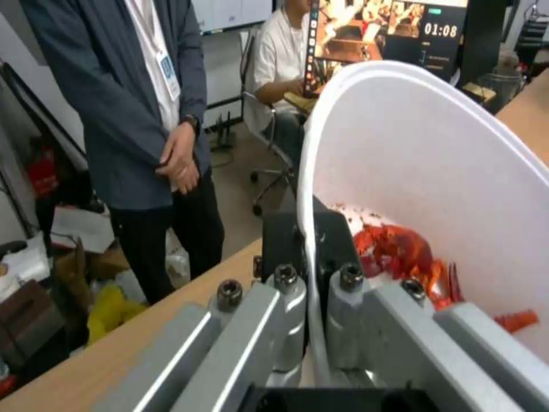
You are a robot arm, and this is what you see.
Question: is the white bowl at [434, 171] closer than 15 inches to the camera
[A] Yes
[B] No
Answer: A

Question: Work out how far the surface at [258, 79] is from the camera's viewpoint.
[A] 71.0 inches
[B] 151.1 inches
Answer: A

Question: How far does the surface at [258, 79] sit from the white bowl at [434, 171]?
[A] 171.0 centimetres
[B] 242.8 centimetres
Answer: A

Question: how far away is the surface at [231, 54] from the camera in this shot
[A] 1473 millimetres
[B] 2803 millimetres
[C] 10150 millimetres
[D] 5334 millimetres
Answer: B

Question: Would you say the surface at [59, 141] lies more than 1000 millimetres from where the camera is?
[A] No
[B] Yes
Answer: B

